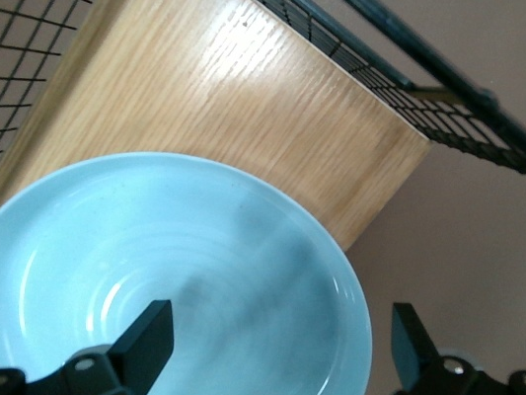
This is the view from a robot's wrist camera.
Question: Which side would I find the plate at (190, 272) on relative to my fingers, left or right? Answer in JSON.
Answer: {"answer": "left"}

